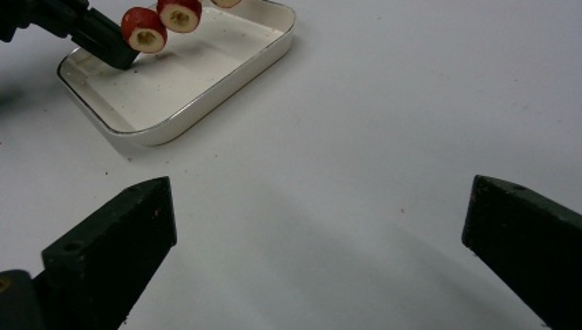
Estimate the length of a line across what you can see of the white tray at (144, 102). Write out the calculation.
Actual span ≈ 14.3 cm
Edges: (84, 109), (292, 29)
Span in the image = √((292 - 84)² + (109 - 29)²) = 223 px
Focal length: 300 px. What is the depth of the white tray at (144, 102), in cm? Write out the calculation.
Depth = focal length · actual span / span in the image = 300 · 14.3 / 223 = 19.2 cm
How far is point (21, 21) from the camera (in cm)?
19.3
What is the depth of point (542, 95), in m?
0.154
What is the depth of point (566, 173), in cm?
12.7
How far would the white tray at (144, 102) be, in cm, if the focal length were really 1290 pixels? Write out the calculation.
Depth = focal length · actual span / span in the image = 1290 · 14.3 / 223 = 82.7 cm
